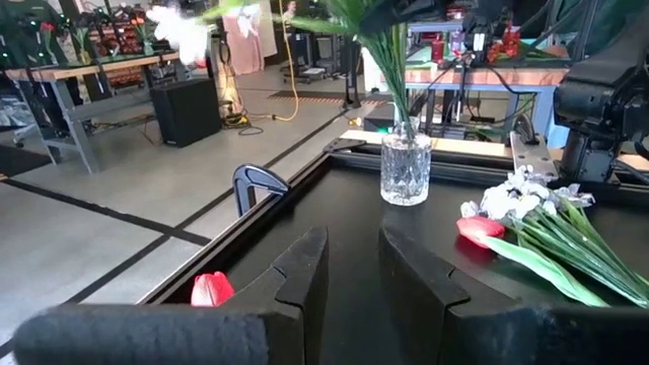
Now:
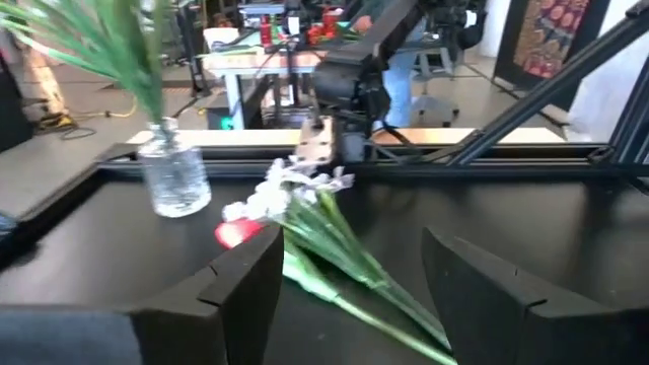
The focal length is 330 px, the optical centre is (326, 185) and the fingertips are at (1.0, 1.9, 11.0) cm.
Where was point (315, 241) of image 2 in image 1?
[571, 252]
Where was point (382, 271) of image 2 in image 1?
out of view
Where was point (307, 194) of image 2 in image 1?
[546, 204]
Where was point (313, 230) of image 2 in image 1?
[566, 241]
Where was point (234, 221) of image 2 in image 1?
[473, 218]
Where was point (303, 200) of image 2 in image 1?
[542, 210]
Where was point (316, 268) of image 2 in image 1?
[574, 278]
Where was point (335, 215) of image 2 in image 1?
[591, 231]
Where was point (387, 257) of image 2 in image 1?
out of view
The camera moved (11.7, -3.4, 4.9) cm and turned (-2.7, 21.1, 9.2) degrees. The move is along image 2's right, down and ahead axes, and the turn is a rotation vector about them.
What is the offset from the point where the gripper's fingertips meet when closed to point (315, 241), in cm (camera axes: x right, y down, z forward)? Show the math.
Match in image 1: (571, 252)
Lens distortion: small
Corrected for the turn = (571, 252) rotated by (2.7, -21.1, -9.2) degrees = (422, 202)
Disparity in x = 422 - 315 = 107 px
Pixels from centre = 422 - 326 = 96 px
Depth = (focal length * move right - pixels from centre * move ahead) / disparity = (330 * 11.7 - 96 * 4.9) / 107 = (3861 - 470.4) / 107 = 3390.6 / 107 = 31.7 cm
Right of the camera = (x - centre x) * depth / focal length = (315 - 326) * 31.7 / 330 = -1.1 cm
Down from the camera = (y - centre y) * depth / focal length = (241 - 185) * 31.7 / 330 = 5.4 cm
From the fingertips = (right, down, depth) - fingertips = (-1.1, 5.4, 31.7) - (1.0, 1.9, 11.0) = (-2.1, 3.5, 20.7) cm
Between the fingers? no
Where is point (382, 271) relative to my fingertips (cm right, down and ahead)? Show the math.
Match in image 1: out of view, so can't triangulate
Depth by eye ≈ 29.2 cm
Right of the camera = (x - centre x) * depth / focal length = (382 - 326) * 29.2 / 330 = 5.0 cm
Down from the camera = (y - centre y) * depth / focal length = (271 - 185) * 29.2 / 330 = 7.6 cm
From the fingertips = (right, down, depth) - fingertips = (5.0, 7.6, 29.2) - (1.0, 1.9, 11.0) = (4.0, 5.7, 18.2) cm
Between the fingers? no
